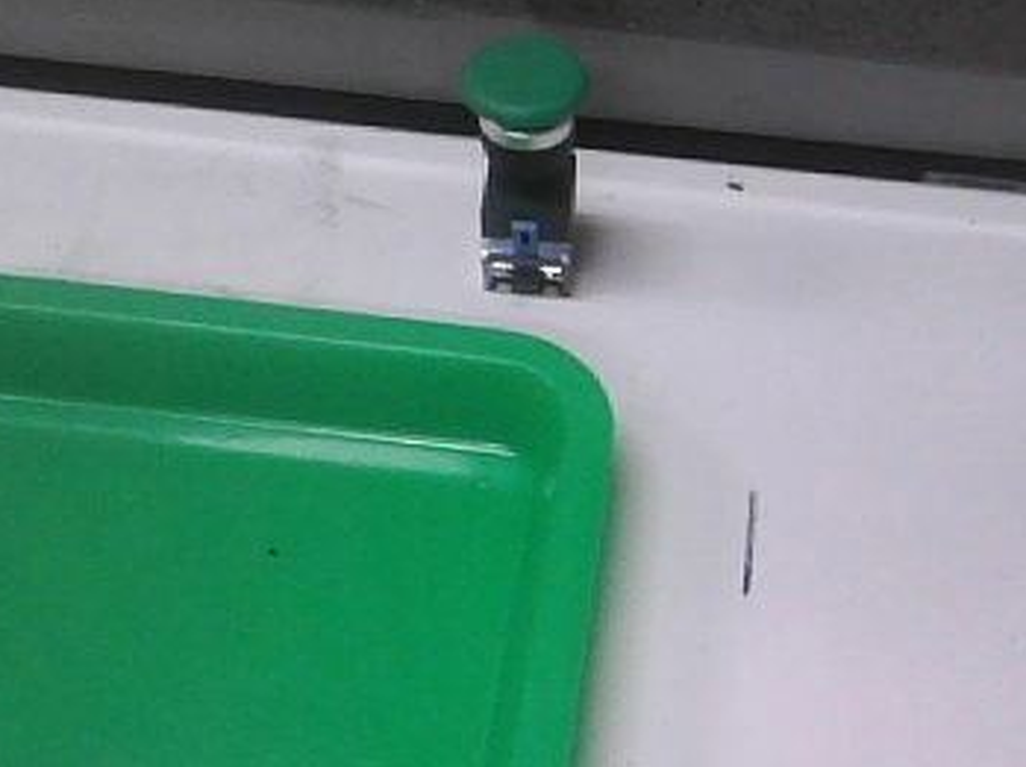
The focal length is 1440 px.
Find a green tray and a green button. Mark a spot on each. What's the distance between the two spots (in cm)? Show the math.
Green tray: pixel (127, 586), depth ~ 40.7 cm
Green button: pixel (527, 83), depth ~ 43.3 cm
Difference in the image plane ~ 18.5 cm
Depth difference = 43.3 - 40.7 = 2.6 cm
Distance = sqrt(difference in the image plane**2 + depth difference**2) = sqrt(18.5**2 + 2.6**2) = 18.7 cm
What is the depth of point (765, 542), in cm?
43.3
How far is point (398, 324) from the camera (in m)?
0.432
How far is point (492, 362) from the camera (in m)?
0.427
